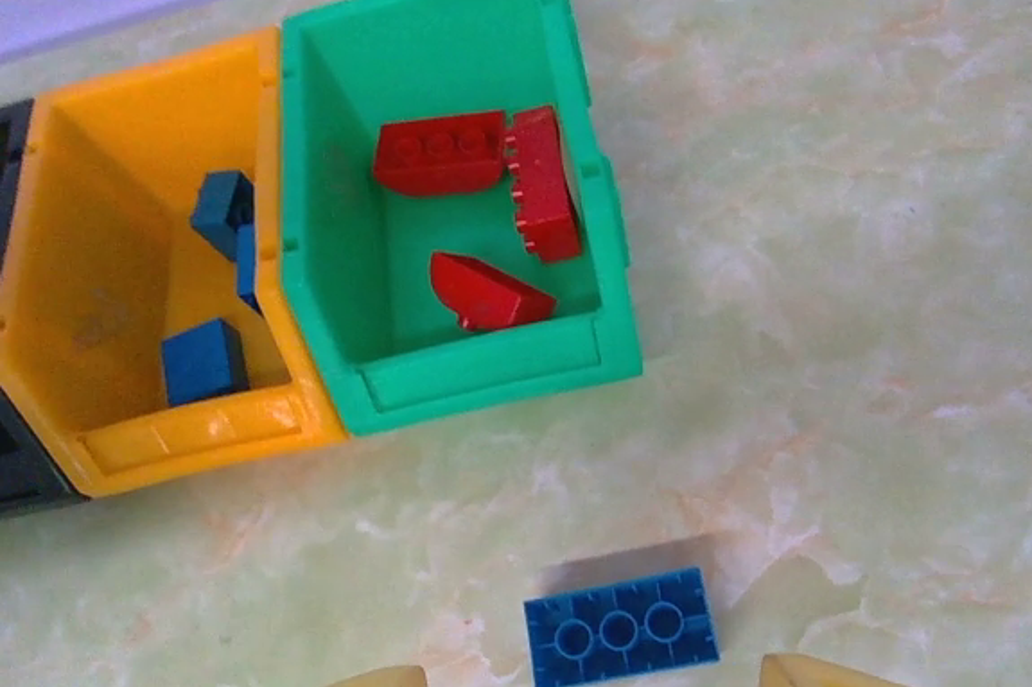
### Ranking the green container seen at x=397, y=54 and the blue lego seen at x=639, y=625 by distance from the camera, which comes out farther? Format: JSON
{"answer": "green container"}

### Depth to the blue brick seen at x=225, y=207, please. Use millimetres. No need to be exact. Format: JSON
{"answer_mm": 329}

### To grasp the blue lego seen at x=639, y=625, what opening width is needed? Use millimetres. No need to be exact. Format: JSON
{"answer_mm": 31}

### How far away does the orange container seen at x=110, y=273 sit from the point where this was shot? Use millimetres. No need to be exact. Format: JSON
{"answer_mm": 321}

### What does the blue lego seen at x=639, y=625 measure lengthwise? Use millimetres. No need to be exact. Format: JSON
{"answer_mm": 64}

